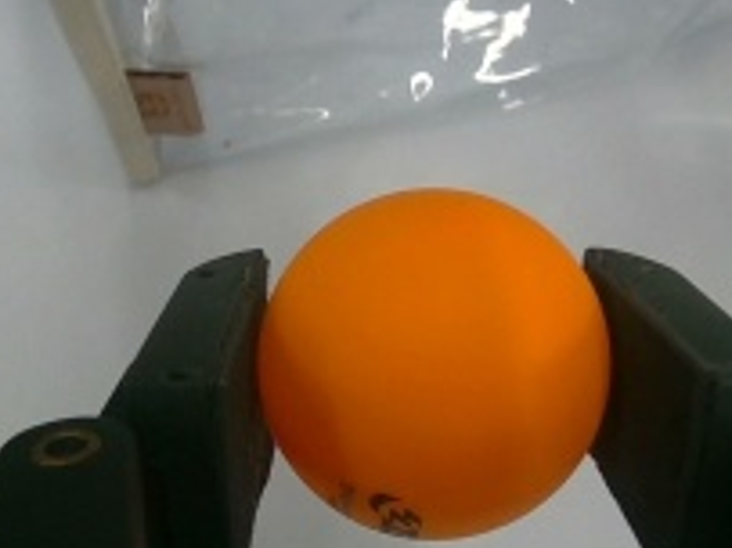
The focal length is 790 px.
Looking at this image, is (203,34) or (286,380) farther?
(203,34)

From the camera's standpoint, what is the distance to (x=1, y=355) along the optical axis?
10.20 inches

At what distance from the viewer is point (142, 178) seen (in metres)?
0.264

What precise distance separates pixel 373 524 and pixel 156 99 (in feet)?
0.545

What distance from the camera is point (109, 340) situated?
0.258 meters

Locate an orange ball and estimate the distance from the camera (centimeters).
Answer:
(434, 387), 8.6 centimeters

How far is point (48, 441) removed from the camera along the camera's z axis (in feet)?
0.242

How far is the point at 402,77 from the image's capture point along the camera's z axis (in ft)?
0.881

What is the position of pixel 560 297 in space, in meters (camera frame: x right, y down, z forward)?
(0.023, 0.003, 0.092)

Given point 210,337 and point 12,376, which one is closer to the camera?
point 210,337

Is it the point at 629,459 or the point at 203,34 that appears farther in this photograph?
the point at 203,34

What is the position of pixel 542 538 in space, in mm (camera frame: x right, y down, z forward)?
(55, 82, 236)

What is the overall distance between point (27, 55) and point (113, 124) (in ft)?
0.243

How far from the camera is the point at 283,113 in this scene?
26.9 cm

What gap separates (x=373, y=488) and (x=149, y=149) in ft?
0.604

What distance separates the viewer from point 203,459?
77 mm

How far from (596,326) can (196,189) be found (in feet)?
0.640

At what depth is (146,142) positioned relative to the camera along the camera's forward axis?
24.4cm
